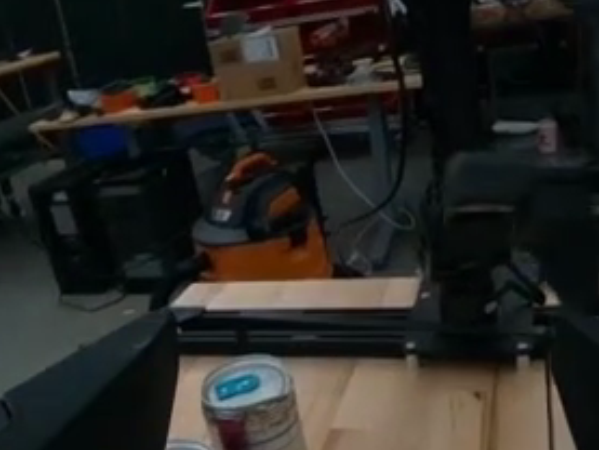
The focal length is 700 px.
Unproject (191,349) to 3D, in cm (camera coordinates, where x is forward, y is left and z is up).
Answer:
(81.0, 12.5, -14.4)

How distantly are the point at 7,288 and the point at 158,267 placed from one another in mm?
905

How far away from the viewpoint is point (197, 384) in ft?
2.454

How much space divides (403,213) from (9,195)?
2578mm

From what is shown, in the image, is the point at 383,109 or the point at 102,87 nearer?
the point at 383,109

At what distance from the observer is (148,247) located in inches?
124.09

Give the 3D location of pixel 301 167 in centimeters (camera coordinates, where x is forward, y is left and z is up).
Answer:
(261.6, -0.8, 21.4)

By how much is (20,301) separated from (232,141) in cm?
129.1

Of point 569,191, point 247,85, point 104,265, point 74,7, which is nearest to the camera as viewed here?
point 569,191

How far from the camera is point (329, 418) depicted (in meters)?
0.650

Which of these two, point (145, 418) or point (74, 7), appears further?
point (74, 7)

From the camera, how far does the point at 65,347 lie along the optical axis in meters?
2.811

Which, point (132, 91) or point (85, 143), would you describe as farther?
point (85, 143)

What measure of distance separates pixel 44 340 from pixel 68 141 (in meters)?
1.094

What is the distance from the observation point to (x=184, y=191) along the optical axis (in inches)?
130.62

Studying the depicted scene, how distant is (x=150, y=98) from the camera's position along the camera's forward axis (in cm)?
322.8

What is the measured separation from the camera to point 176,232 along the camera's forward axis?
3218 mm

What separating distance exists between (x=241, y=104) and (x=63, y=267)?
1171mm

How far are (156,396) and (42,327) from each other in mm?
3128

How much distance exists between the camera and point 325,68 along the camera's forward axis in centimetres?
307.8

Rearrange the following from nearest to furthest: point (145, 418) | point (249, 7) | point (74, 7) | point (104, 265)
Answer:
point (145, 418) → point (104, 265) → point (249, 7) → point (74, 7)

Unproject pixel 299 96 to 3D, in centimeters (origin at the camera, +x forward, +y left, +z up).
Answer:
(284.6, 0.0, 52.2)

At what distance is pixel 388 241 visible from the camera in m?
3.142
